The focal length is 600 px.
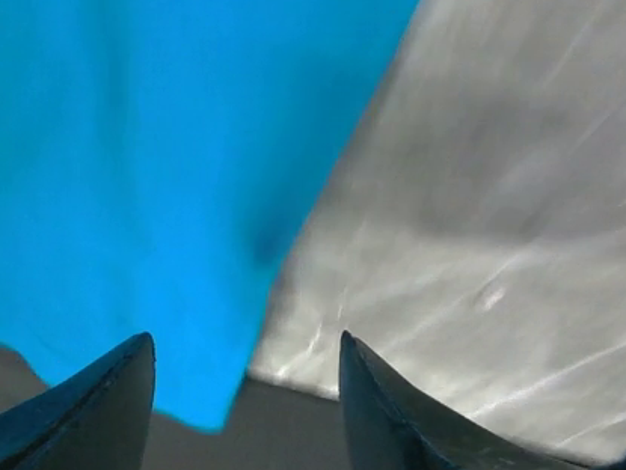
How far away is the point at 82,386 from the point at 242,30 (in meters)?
0.089

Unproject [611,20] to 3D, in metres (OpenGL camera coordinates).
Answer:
(0.063, 0.046, -0.134)

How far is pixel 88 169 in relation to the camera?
0.574 feet

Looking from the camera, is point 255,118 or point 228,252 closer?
point 255,118

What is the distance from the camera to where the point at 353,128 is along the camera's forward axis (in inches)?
6.22

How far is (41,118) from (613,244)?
0.543 ft

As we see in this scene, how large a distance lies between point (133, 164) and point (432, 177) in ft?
0.278

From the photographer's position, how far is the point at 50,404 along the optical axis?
9.3 cm

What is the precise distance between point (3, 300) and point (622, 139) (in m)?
0.206

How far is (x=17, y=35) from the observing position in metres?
0.150

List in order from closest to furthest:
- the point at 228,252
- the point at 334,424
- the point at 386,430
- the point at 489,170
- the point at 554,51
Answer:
1. the point at 386,430
2. the point at 554,51
3. the point at 489,170
4. the point at 228,252
5. the point at 334,424

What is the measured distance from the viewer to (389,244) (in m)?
0.183

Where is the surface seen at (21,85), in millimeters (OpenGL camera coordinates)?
(-80, 41, -159)

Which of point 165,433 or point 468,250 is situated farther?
point 165,433

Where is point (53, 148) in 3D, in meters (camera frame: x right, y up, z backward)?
(-0.077, 0.026, -0.171)

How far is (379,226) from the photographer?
179 mm

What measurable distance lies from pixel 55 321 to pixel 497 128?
16.6cm

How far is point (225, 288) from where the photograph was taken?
0.642 feet

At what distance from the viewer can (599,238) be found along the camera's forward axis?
172 mm

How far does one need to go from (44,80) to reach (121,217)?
0.155 feet

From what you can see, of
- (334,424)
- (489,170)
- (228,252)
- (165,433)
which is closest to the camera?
(489,170)

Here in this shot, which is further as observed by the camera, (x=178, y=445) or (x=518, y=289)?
(x=178, y=445)

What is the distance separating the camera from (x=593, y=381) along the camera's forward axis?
0.213 metres
